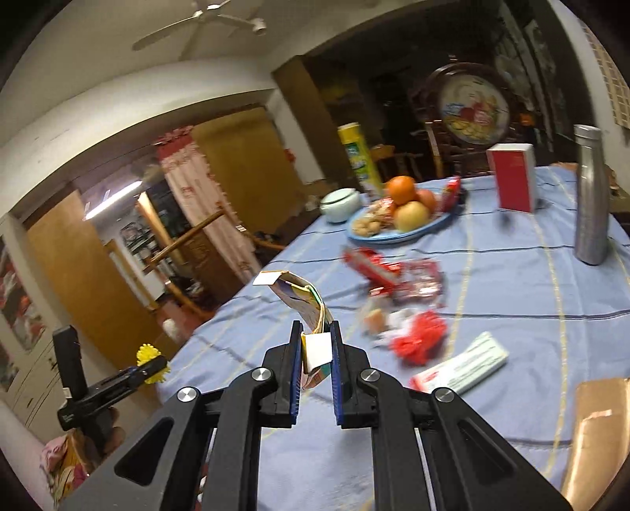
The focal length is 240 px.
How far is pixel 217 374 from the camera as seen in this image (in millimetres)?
389

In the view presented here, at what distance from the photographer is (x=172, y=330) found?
2585mm

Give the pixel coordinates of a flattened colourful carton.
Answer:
(304, 302)

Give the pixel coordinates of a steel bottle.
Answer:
(590,196)

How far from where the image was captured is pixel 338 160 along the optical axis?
2.383 m

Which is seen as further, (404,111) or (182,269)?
(404,111)

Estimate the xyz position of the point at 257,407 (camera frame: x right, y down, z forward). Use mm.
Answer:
(-20, 47, 70)

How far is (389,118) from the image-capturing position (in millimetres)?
3905

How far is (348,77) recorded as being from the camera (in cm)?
251.1

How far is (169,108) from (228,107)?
2.565ft

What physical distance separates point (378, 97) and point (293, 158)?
10.209 feet

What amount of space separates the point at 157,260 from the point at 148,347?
3.066ft

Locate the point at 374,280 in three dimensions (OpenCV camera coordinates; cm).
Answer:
(8.9, 1.8, 36.6)

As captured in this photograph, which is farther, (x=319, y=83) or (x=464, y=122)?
(x=319, y=83)

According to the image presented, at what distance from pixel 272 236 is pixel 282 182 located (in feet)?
2.402

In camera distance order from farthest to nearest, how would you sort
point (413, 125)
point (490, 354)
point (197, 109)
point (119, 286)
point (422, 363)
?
point (413, 125) > point (197, 109) > point (119, 286) > point (422, 363) > point (490, 354)

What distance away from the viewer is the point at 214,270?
122.7cm

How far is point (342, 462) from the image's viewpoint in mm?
190

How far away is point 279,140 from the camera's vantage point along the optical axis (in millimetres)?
2529
